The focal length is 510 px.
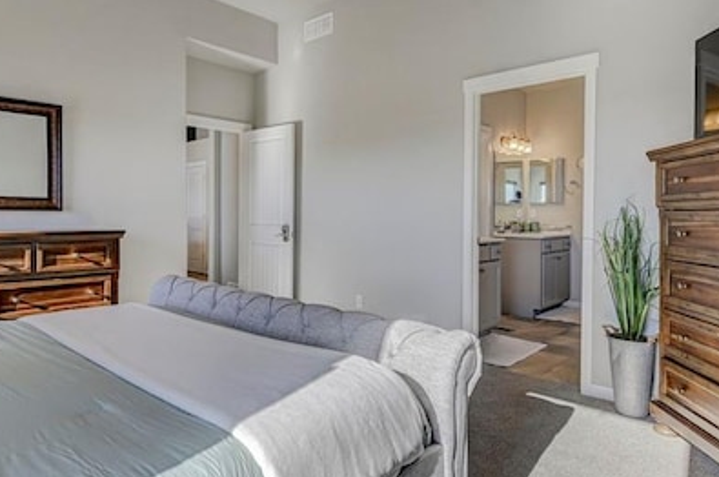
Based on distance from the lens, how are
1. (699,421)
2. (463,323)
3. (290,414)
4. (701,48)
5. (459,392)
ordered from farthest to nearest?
1. (463,323)
2. (701,48)
3. (699,421)
4. (459,392)
5. (290,414)

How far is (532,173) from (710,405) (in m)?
5.01

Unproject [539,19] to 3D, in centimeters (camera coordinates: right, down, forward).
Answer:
(121, -150, 357)

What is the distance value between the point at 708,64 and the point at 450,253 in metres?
1.95

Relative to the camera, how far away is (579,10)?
134 inches

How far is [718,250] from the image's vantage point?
2.30 meters

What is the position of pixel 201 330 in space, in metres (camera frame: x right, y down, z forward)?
(-0.58, 0.34, 1.83)

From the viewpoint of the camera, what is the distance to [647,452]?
256cm

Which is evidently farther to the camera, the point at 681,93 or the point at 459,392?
the point at 681,93

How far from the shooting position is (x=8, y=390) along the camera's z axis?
50.1 inches

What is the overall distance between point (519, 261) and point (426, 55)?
278 centimetres

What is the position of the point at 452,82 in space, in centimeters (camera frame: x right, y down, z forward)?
(70, -121, 402)

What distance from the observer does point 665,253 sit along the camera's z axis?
2.73 m

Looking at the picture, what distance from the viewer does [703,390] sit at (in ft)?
7.82

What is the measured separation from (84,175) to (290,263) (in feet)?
6.87

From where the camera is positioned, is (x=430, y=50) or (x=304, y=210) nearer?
(x=430, y=50)

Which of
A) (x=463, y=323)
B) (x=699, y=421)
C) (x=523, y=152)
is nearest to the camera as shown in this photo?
(x=699, y=421)

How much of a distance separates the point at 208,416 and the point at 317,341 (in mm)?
597

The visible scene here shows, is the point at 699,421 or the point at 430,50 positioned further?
the point at 430,50

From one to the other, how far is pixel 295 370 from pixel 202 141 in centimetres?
619

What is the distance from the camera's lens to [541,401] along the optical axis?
3.22 m

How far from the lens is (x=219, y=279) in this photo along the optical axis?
6.89 meters

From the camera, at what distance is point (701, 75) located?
9.30ft
